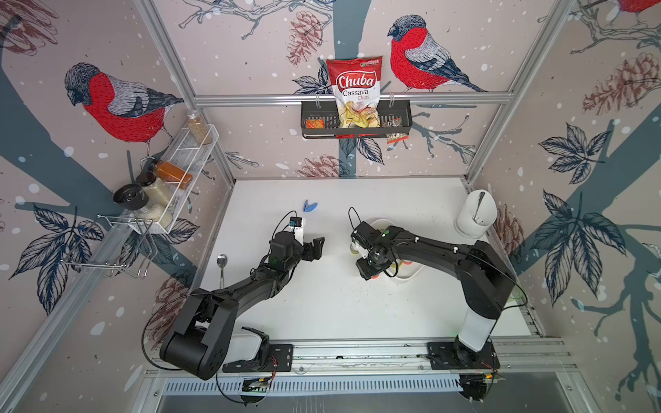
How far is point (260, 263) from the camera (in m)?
0.71
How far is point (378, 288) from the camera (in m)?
0.89
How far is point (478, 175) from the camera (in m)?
1.22
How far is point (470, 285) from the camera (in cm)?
46.5
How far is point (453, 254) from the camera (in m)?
0.52
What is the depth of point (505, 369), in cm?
73.1
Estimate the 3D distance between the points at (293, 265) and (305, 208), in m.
0.37
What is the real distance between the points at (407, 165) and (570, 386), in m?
0.93
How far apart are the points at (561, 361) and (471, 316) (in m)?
0.46
